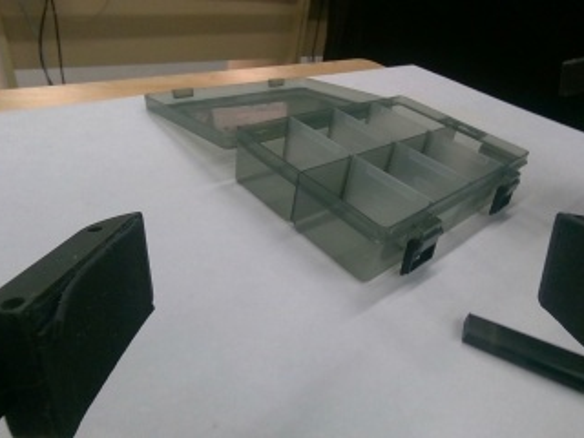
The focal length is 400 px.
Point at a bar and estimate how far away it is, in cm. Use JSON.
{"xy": [528, 351], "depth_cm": 19.3}
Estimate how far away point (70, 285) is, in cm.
6.3
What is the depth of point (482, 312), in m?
0.221
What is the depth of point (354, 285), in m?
0.222
